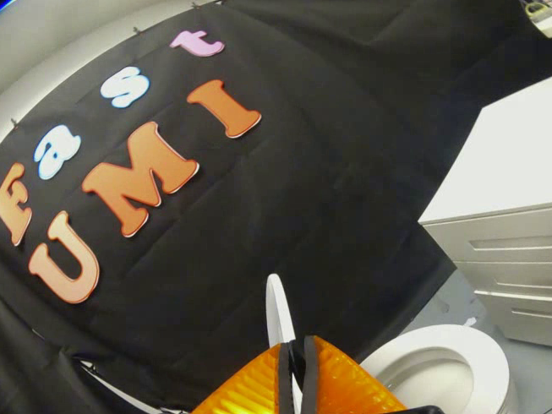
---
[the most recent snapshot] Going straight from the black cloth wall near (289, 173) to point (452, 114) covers 912 mm.
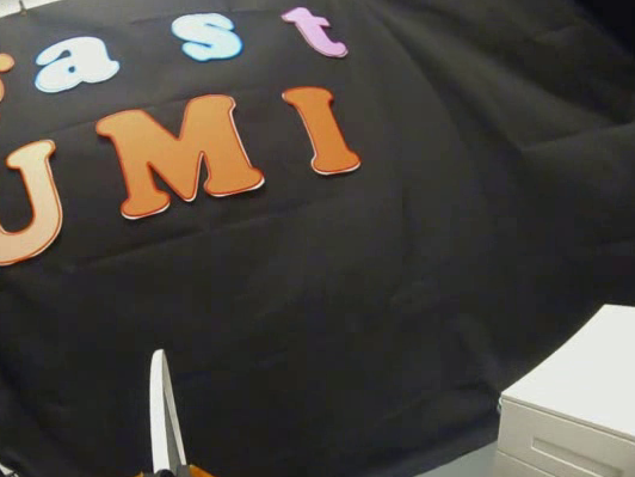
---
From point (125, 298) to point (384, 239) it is 745 mm.
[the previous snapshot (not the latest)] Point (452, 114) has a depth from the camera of 1107 mm.
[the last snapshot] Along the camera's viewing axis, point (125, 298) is 857 mm out.
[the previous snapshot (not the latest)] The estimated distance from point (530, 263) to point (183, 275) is 983 mm.
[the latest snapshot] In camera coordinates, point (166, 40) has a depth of 969 mm.
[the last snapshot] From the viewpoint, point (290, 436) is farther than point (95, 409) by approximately 183 mm.
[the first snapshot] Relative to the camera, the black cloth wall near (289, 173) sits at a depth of 1026 mm.
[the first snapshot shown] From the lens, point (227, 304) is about 940 mm away.
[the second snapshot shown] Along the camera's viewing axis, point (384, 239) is 1160 mm out.
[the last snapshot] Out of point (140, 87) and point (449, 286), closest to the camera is point (140, 87).
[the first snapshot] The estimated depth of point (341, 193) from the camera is 1056 mm.
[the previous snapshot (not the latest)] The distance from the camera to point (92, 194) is 878 mm.
